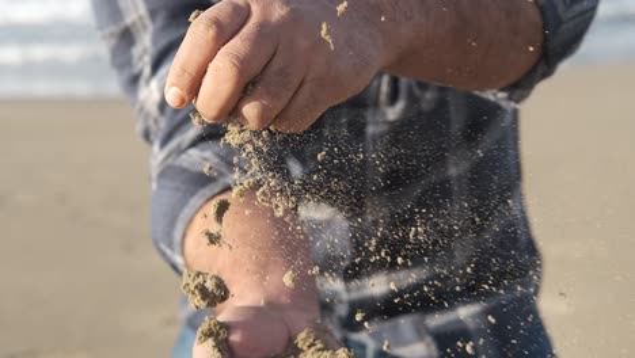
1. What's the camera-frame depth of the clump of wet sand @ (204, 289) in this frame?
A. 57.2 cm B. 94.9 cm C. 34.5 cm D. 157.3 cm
B
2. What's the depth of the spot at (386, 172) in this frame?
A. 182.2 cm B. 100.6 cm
B
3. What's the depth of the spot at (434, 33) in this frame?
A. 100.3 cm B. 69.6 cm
A
